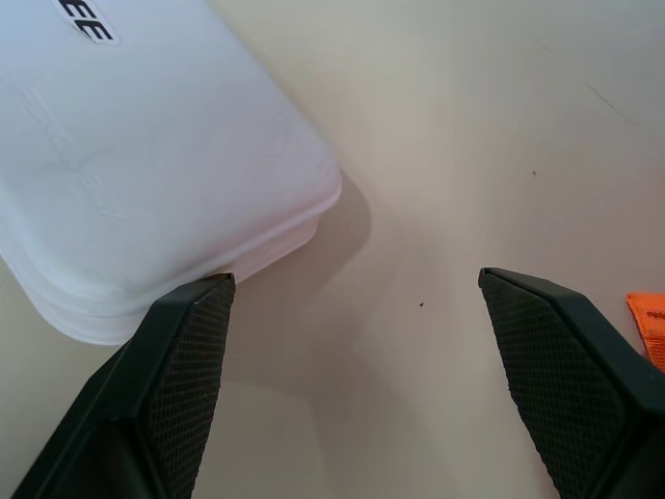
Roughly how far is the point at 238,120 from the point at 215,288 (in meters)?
0.05

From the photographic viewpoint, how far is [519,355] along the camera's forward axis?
0.08 metres

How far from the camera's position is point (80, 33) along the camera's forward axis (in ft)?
0.36

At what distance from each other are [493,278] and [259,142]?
0.222 ft

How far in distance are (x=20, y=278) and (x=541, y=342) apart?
0.374 ft

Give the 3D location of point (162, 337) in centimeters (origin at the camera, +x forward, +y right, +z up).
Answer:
(6.5, -2.6, -1.4)

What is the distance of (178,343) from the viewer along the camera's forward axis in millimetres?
65

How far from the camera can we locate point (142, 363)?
0.06 metres

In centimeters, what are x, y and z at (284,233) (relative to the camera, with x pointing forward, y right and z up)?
(11.2, -1.2, 0.4)

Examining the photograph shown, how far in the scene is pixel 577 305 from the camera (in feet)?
0.23

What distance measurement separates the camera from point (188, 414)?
6.8 centimetres

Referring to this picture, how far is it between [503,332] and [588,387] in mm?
30

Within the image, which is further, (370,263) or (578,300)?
(370,263)

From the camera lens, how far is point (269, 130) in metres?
0.11

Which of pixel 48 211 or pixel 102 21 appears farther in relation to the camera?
pixel 102 21

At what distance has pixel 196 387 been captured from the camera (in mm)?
71

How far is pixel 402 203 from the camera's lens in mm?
148

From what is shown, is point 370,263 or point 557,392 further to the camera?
point 370,263

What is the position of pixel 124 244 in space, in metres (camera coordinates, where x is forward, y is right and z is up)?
(0.084, -0.042, 0.001)

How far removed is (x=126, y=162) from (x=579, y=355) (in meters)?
0.10

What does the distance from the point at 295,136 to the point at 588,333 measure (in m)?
0.08
